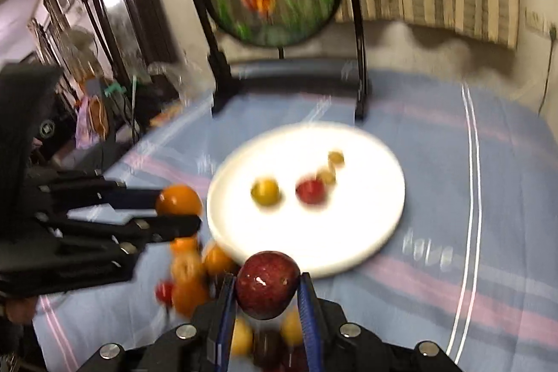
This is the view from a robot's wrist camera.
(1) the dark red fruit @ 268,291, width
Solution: About 2.6 cm.
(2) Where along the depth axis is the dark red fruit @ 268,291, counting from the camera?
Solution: Depth: 10.5 cm.
